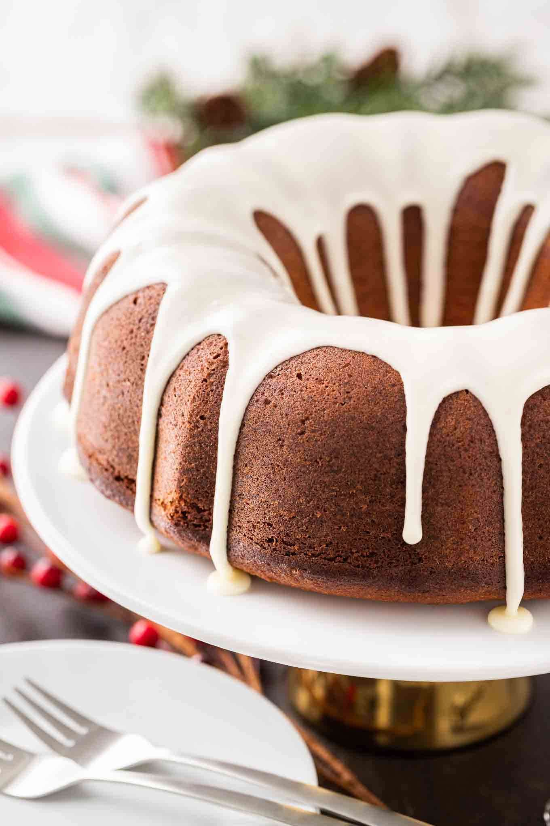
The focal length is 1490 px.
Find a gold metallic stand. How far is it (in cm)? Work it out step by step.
Position in the image: (407, 709)
Edges: (293, 705), (521, 713)
Size in pixels = √((521 − 293)² + (713 − 705)²) = 228 px
Actual size ≈ 9.0 cm
Distance = focal length × actual size / size in pixels = 1490 × 9.0 / 228 = 58.8 cm
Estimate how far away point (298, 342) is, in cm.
54.4
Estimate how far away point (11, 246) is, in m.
0.87
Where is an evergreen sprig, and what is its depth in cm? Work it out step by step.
Position in the image: (331, 92)
Edges: (143, 109), (526, 76)
Size in pixels = √((526 − 143)² + (109 − 76)²) = 384 px
Actual size ≈ 21.5 cm
Distance = focal length × actual size / size in pixels = 1490 × 21.5 / 384 = 83.4 cm
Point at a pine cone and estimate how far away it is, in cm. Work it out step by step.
Position in the image: (220, 111)
Edges: (195, 111), (246, 113)
Size in pixels = √((246 − 195)² + (113 − 111)²) = 51 px
Actual size ≈ 2.8 cm
Distance = focal length × actual size / size in pixels = 1490 × 2.8 / 51 = 81.8 cm
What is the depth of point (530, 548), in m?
0.54
